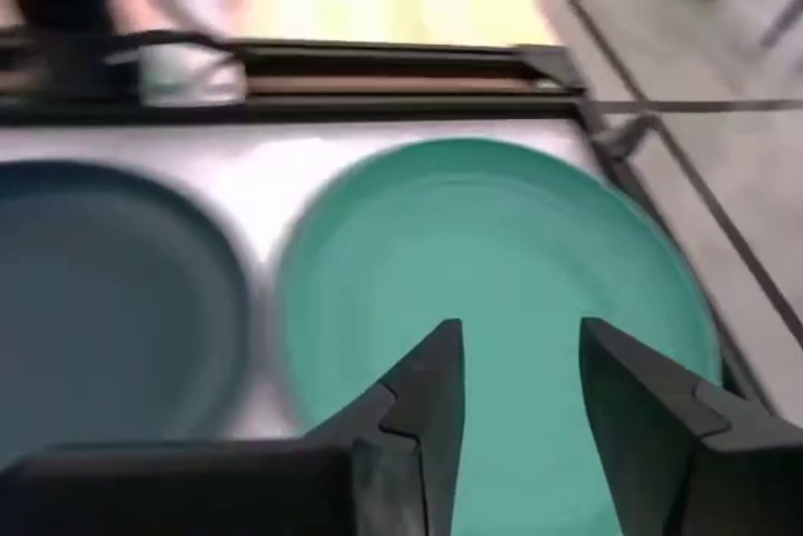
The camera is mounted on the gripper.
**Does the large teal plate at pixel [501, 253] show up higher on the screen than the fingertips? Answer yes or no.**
yes

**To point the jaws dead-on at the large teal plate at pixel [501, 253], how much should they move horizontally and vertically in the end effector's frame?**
right 0.4 in and down 1.8 in

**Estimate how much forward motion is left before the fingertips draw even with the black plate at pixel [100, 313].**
approx. 4.6 in

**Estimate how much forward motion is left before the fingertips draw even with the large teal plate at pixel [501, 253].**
approx. 7.9 in

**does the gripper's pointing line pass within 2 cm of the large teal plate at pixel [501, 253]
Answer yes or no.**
no

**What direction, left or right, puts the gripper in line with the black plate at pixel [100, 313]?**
left

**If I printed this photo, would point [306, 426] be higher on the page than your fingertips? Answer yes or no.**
no

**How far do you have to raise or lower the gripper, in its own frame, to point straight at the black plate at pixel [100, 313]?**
down 1.9 in

